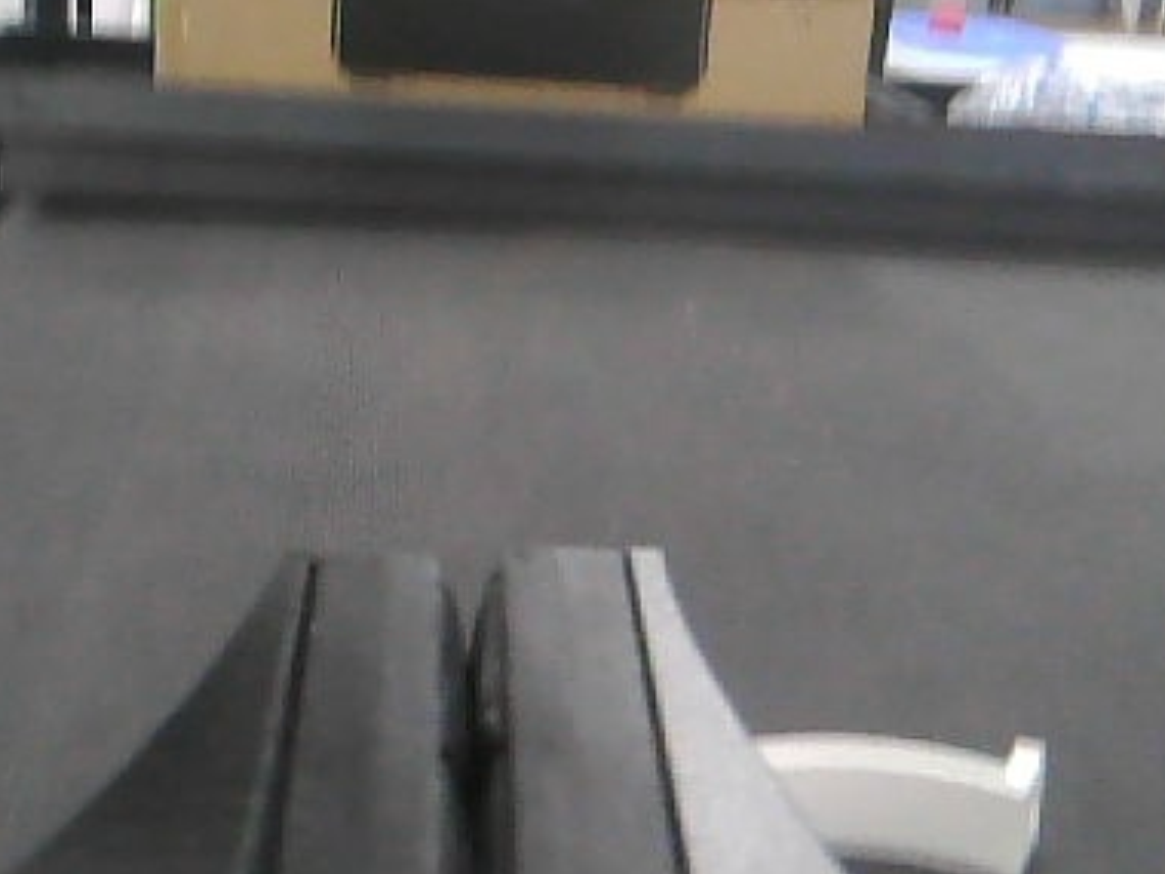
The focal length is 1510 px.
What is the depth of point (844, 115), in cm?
98.8
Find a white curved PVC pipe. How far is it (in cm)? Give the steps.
Position in the image: (909, 801)
Opposite edges: (898, 862), (902, 740)
Size in pixels = √((902 - 898)² + (862 - 740)²) = 122 px
Real size ≈ 3.0 cm
Depth = focal length × real size / size in pixels = 1510 × 3.0 / 122 = 37.1 cm
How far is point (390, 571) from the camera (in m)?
0.108
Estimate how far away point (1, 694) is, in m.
0.437
